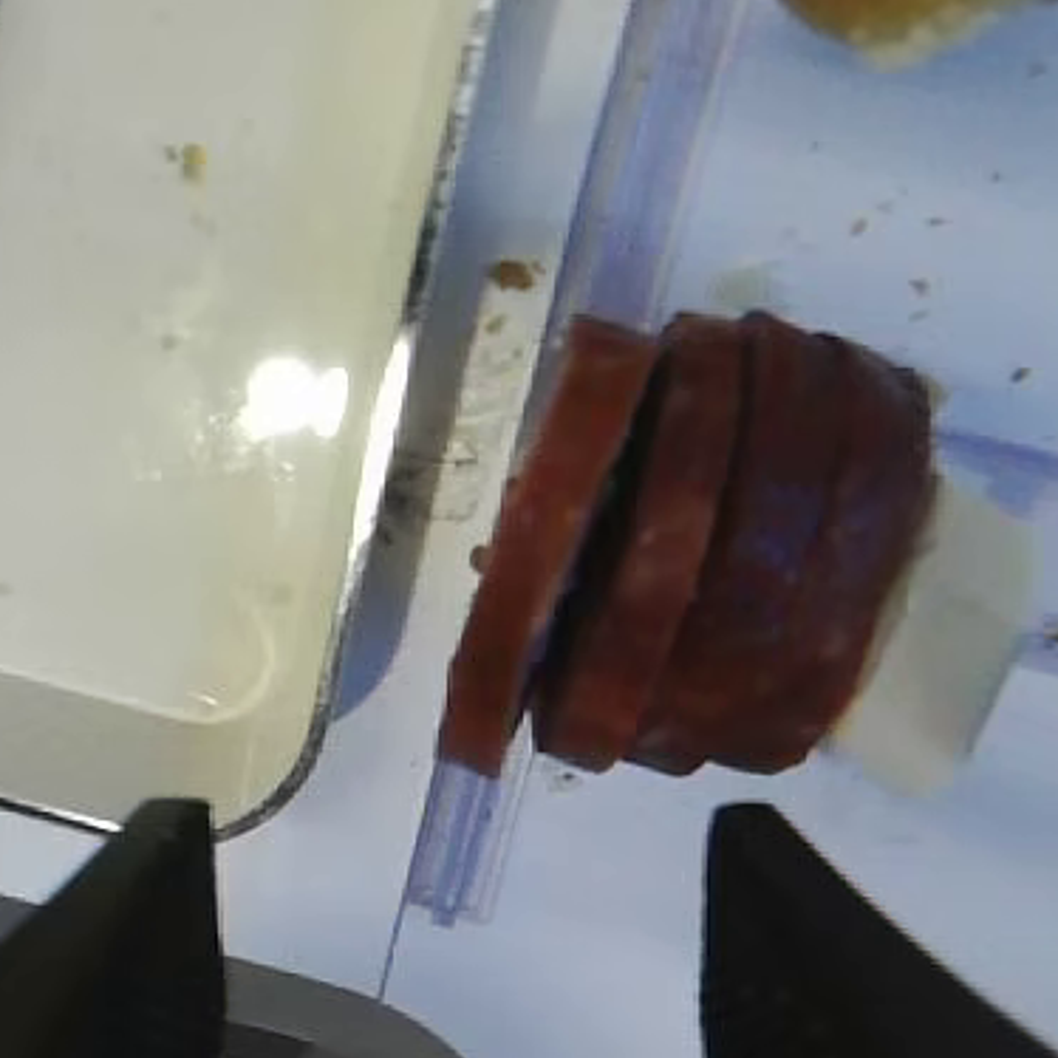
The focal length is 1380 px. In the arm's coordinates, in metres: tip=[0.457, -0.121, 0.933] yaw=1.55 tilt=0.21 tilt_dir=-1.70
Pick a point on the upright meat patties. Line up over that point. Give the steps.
Upright meat patties: at (711, 555)
Where the gripper would land: (547, 657)
Offset right in the image: about 0.019 m
Offset up in the image: about 0.012 m
Image right, in the arm's axes = (cos(yaw), sin(yaw)) = (cos(1.55), sin(1.55)) = (0.021, 1.000)
Image up, in the arm's axes = (-sin(yaw), cos(yaw)) = (-1.000, 0.021)
Move = offset right * image right + offset up * image up = 0.019 * (0.021, 1.000) + 0.012 * (-1.000, 0.021) = (-0.012, 0.019) m
Goal = tip + move = (0.457, -0.121) + (-0.012, 0.019) = (0.445, -0.102) m
Distance to move = sqrt((-0.012)^2 + 0.019^2) = 0.022 m
Lined up already (within 0.02 m)? 0.022 >= 0.02, so no
